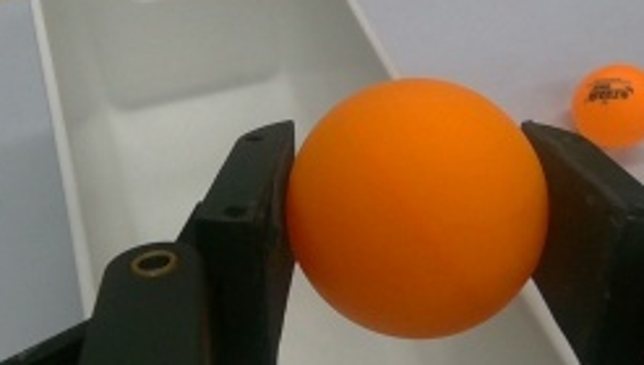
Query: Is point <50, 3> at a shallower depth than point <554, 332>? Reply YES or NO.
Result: NO.
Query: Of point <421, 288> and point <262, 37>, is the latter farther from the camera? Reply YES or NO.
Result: YES.
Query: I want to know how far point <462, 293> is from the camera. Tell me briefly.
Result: The distance between the lens and point <462, 293> is 8.1 cm.
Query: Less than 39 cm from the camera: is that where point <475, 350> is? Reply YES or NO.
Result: YES.
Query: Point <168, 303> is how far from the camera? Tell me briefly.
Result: Point <168, 303> lies at roughly 6.6 cm from the camera.
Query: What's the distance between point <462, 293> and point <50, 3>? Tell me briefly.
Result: Point <50, 3> lies at a distance from point <462, 293> of about 18.5 cm.
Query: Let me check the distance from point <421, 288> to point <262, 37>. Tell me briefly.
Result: Point <421, 288> and point <262, 37> are 21.2 cm apart.
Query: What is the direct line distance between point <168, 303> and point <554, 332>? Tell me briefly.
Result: Point <168, 303> and point <554, 332> sit about 9.7 cm from each other.
